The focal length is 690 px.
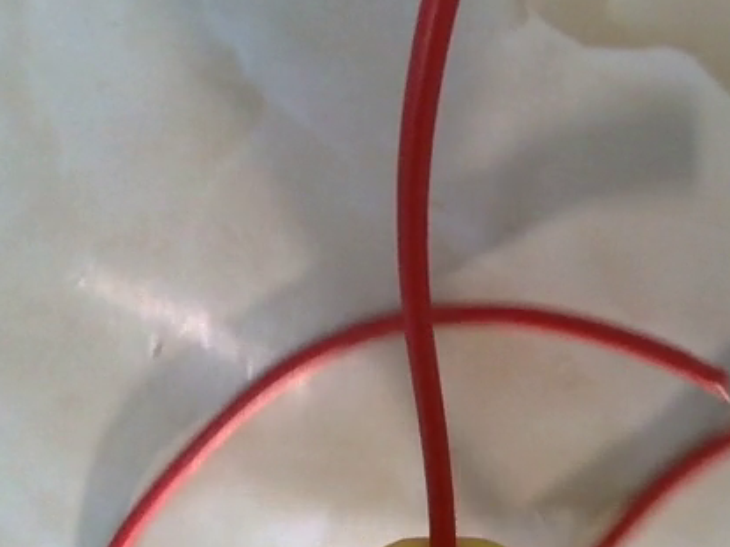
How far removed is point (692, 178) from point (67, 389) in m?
0.09

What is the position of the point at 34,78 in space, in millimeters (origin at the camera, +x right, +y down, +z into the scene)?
(-42, -25, 94)

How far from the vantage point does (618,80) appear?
8.1 centimetres

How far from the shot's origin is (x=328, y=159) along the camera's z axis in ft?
0.29

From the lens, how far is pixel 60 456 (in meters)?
0.11

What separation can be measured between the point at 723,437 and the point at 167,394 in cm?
7.9

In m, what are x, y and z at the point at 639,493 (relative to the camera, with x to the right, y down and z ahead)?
(0.039, 0.032, 0.094)

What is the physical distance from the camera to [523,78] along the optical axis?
0.08 metres

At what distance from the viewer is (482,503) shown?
0.324 feet

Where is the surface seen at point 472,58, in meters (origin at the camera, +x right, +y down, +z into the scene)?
(0.013, -0.026, 0.083)

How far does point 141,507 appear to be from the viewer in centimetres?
10.9

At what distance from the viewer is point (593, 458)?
94 millimetres

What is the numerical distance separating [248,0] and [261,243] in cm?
3.0

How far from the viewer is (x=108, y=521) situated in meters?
0.11

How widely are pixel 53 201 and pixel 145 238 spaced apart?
13 millimetres

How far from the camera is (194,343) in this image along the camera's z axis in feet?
0.33

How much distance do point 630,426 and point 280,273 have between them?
5.2cm

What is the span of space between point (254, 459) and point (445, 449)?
1.15 inches
